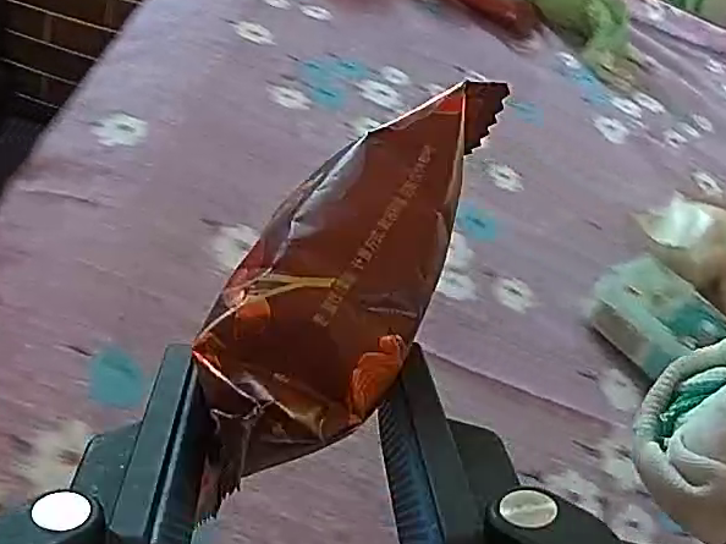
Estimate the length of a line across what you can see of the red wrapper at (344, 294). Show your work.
True size ≈ 2.7 cm
Edge pixels: (253, 247), (417, 332)
Apparent size = √((417 - 253)² + (332 - 247)²) = 185 px
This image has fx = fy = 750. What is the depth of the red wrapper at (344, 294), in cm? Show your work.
Distance = focal length × true size / apparent size = 750 × 2.7 / 185 = 10.9 cm
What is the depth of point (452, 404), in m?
0.24
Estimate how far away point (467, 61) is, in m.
0.48
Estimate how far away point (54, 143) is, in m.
0.31
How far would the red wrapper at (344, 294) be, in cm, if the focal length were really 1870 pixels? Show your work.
Distance = focal length × true size / apparent size = 1870 × 2.7 / 185 = 27.3 cm
